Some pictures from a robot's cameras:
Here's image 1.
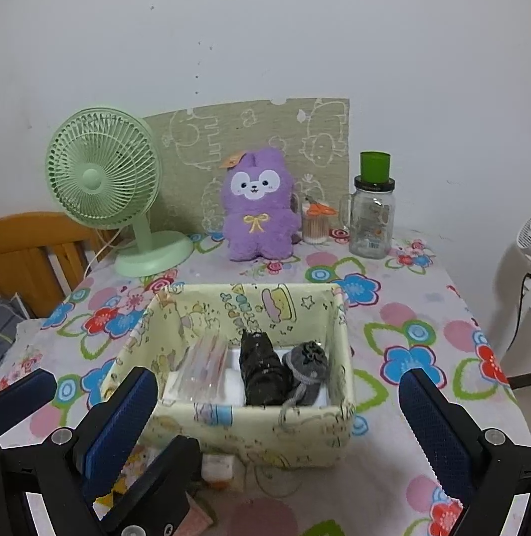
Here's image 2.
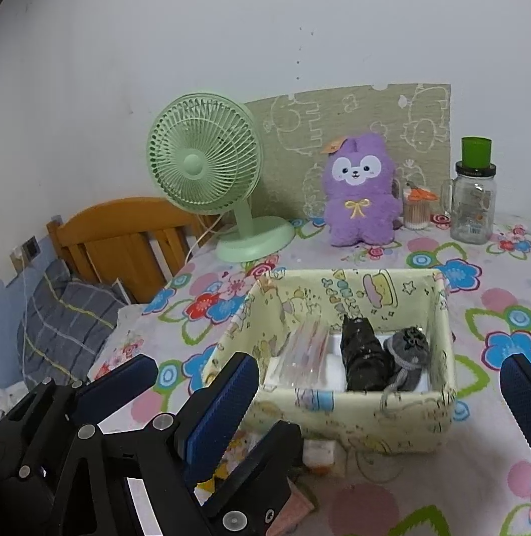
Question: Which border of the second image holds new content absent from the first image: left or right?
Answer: left

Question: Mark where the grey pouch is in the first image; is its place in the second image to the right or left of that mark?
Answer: right

